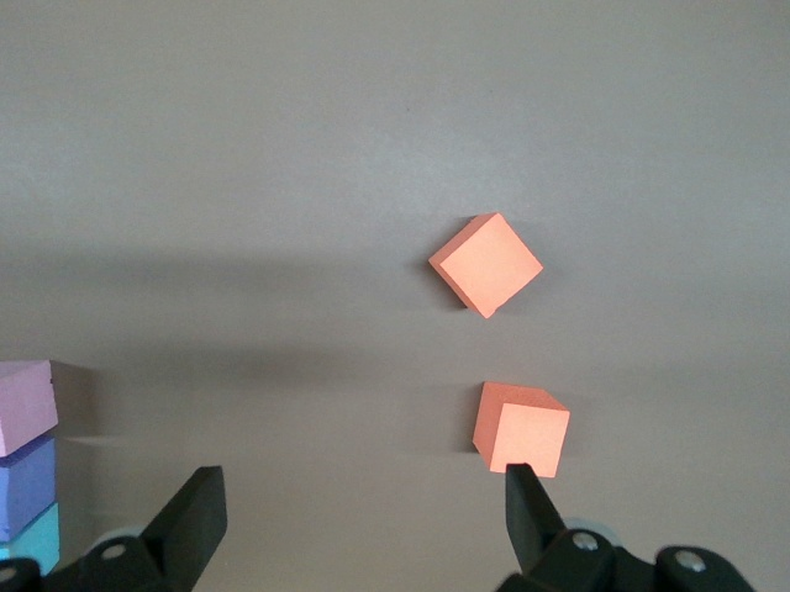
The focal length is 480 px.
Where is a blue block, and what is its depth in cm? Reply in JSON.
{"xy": [26, 469], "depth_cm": 38.9}
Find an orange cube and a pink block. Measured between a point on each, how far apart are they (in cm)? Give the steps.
Orange cube: at (522, 422), depth ≈ 39.9 cm
Pink block: at (29, 413), depth ≈ 38.6 cm
Difference in the image plane ≈ 40.6 cm
Depth difference = 39.9 - 38.6 = 1.3 cm
Distance = √(difference in the image plane² + depth difference²) = √(40.6² + 1.3²) = 40.6 cm
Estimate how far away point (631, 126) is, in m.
0.429
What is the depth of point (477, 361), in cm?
45.0
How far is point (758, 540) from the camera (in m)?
0.510
